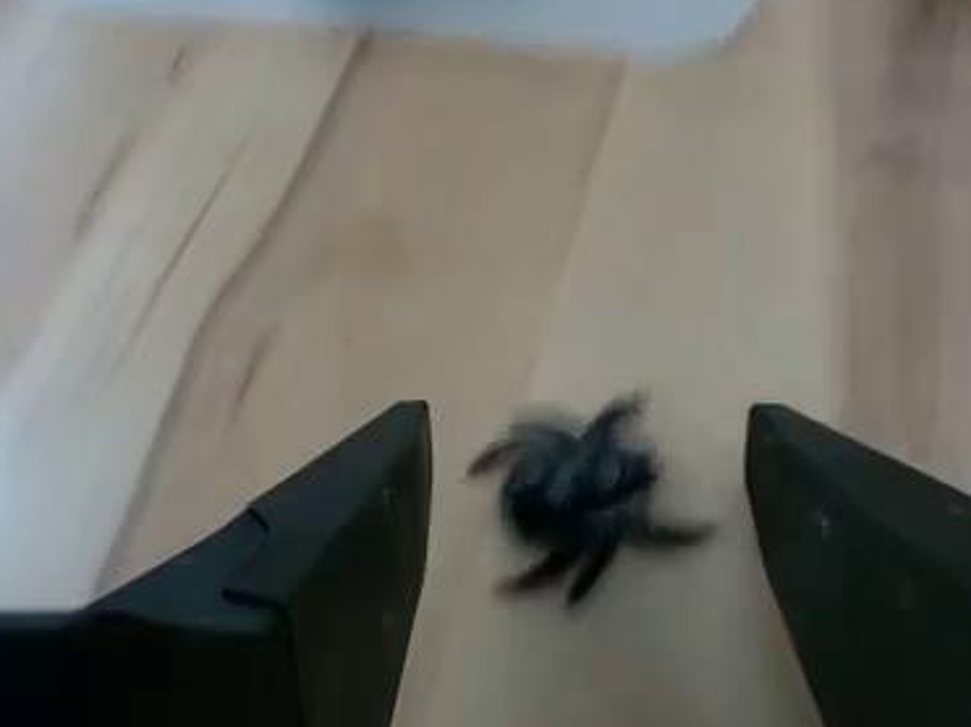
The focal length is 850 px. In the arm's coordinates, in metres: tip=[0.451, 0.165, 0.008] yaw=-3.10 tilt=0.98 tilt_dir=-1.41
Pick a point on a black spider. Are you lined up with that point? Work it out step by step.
Black spider: at (579, 479)
Spot straight below the gripper: (599, 465)
Error right in the picture: about -0.002 m
Error up in the picture: about -0.002 m
Picture right, in the arm's axes = (cos(yaw), sin(yaw)) = (cos(-3.10), sin(-3.10)) = (-0.999, -0.042)
Picture up, in the arm's axes = (-sin(yaw), cos(yaw)) = (0.042, -0.999)
Move = error right * picture right + error up * picture up = -0.002 * (-0.999, -0.042) + (-0.002) * (0.042, -0.999) = (0.002, 0.002) m
Target = tip + move = (0.451, 0.165) + (0.002, 0.002) = (0.453, 0.167) m
Length of the move = sqrt(0.002^2 + 0.002^2) = 0.003 m
Lined up (within 0.02 m)? 0.003 < 0.02, so yes
